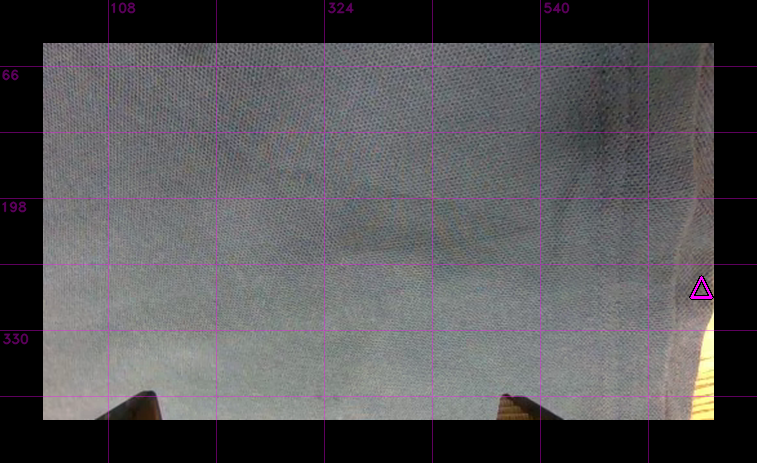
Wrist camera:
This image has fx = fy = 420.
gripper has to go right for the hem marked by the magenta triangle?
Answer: Yep.
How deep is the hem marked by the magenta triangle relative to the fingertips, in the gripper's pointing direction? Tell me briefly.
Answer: 4.9 cm in the pointing direction.
